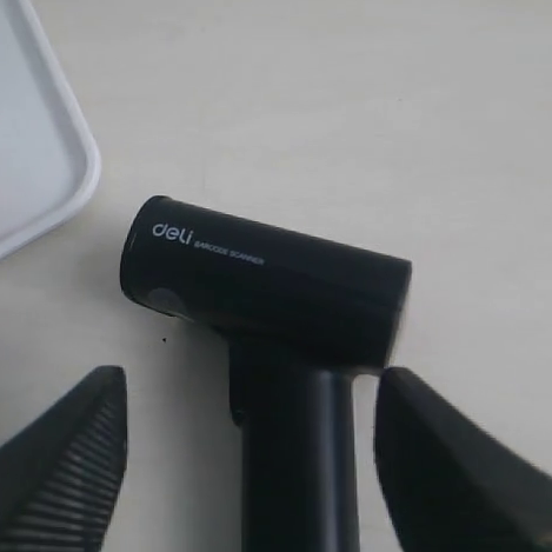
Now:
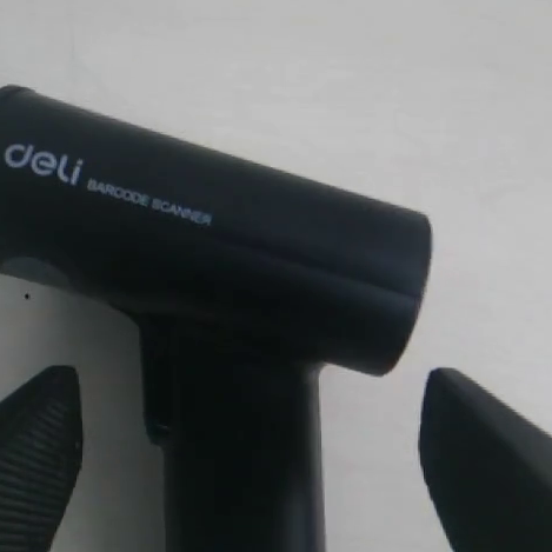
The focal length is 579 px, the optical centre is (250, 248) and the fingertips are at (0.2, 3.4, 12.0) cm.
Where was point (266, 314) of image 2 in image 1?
[298, 323]
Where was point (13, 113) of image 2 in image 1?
[158, 208]
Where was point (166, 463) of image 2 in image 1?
[244, 440]
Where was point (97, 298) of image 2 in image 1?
[199, 317]
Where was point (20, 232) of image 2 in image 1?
[157, 273]
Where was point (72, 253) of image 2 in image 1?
[184, 285]
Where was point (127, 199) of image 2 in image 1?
[216, 251]
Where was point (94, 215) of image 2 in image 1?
[197, 261]
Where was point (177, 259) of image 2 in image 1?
[243, 287]
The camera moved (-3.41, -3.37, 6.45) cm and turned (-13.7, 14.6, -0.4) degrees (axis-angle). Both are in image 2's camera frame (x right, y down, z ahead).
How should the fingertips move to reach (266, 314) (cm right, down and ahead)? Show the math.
Match in image 1: (298, 323)
Lens distortion: small
With the camera's turn undone = (298, 323) rotated by (13.7, -14.6, 0.4) degrees = (149, 183)
Shift in y = 183 − 314 = -131 px
Pixels from centre = 183 − 248 = -65 px
Depth = (focal length × move down − pixels from centre × move ahead) ÷ shift = (579 × (-3.37) − (-65) × 6.45) ÷ (-131) = (-1951.23 − (-419.25)) ÷ (-131) = -1531.98 ÷ (-131) = 11.7 cm
Right of the camera = (x − centre x) × depth ÷ focal length = (266 − 250) × 11.7 ÷ 579 = 0.3 cm
Down from the camera = (y − centre y) × depth ÷ focal length = (314 − 248) × 11.7 ÷ 579 = 1.3 cm
From the fingertips = (right, down, depth) − fingertips = (0.3, 1.3, 11.7) − (0.2, 3.4, 12.0) = (0.1, -2.1, -0.3) cm
Between the fingers? no
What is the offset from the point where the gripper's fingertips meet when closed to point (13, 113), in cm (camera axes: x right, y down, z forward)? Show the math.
Match in image 1: (158, 208)
Lens distortion: small
With the camera's turn undone = (158, 208) rotated by (13.7, -14.6, 0.4) degrees = (-12, 52)
Shift in y = 52 − 113 = -61 px
Pixels from centre = 52 − 248 = -196 px
Depth = (focal length × move down − pixels from centre × move ahead) ÷ shift = (579 × (-3.37) − (-196) × 6.45) ÷ (-61) = (-1951.23 − (-1264.2)) ÷ (-61) = -687.03 ÷ (-61) = 11.3 cm
Right of the camera = (x − centre x) × depth ÷ focal length = (13 − 250) × 11.3 ÷ 579 = -4.6 cm
Down from the camera = (y − centre y) × depth ÷ focal length = (113 − 248) × 11.3 ÷ 579 = -2.6 cm
From the fingertips = (right, down, depth) − fingertips = (-4.6, -2.6, 11.3) − (0.2, 3.4, 12.0) = (-4.8, -6.0, -0.7) cm
Between the fingers? no
